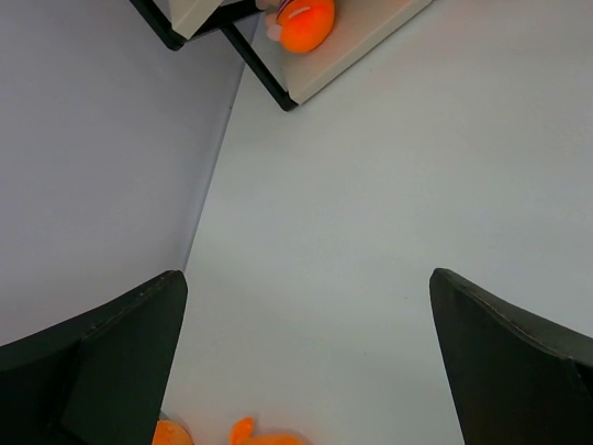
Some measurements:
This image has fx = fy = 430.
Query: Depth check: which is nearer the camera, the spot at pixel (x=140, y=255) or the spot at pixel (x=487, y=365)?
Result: spot at pixel (x=487, y=365)
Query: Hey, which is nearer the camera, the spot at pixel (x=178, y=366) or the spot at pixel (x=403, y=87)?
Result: spot at pixel (x=403, y=87)
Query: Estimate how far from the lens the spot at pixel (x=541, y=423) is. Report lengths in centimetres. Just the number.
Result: 7.7
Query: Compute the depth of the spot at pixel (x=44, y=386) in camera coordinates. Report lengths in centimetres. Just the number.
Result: 7.2
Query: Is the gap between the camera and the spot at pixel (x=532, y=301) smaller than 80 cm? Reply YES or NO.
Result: YES
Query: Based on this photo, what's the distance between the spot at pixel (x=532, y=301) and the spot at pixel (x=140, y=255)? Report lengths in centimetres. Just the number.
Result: 60.3
